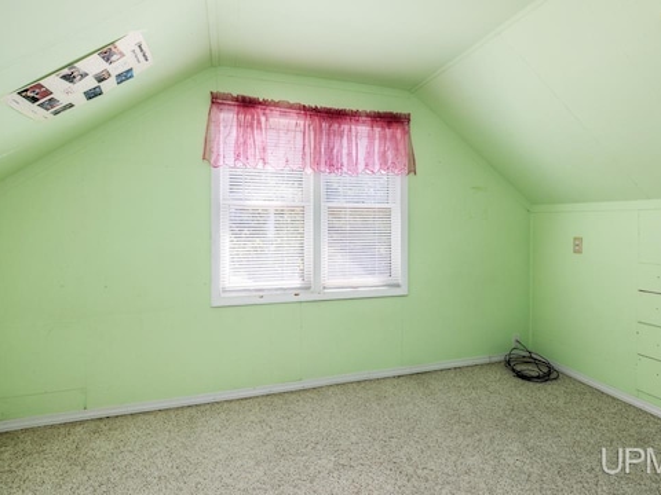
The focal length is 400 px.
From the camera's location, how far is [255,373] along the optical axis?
2.94 m

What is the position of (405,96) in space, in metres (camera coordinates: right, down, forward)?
(0.62, -1.23, 3.22)

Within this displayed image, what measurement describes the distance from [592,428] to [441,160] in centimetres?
218

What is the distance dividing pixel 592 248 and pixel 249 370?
9.01 feet

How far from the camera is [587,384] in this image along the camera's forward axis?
296 cm

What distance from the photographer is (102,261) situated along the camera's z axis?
265cm

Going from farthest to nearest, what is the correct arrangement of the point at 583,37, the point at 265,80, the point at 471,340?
1. the point at 471,340
2. the point at 265,80
3. the point at 583,37

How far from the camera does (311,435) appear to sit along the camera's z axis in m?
2.38

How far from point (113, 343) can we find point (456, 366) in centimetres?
264

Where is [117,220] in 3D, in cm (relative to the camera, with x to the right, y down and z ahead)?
(-138, -18, 267)

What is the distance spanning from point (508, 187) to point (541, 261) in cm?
73

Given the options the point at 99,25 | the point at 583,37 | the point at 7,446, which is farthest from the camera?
the point at 7,446

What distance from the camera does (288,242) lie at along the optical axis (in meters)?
3.03

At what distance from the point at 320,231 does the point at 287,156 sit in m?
0.61

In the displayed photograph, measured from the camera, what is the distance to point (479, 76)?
258 centimetres

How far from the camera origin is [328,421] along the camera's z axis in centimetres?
254

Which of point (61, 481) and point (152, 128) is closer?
point (61, 481)

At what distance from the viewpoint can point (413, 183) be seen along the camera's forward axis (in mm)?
3245

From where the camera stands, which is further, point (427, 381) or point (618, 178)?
point (427, 381)

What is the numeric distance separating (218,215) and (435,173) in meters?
1.78

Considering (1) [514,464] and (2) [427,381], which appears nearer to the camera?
(1) [514,464]

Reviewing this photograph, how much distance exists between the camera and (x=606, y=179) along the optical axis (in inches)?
103

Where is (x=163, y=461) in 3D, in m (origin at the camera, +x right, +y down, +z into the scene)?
(-0.89, 1.14, 2.17)
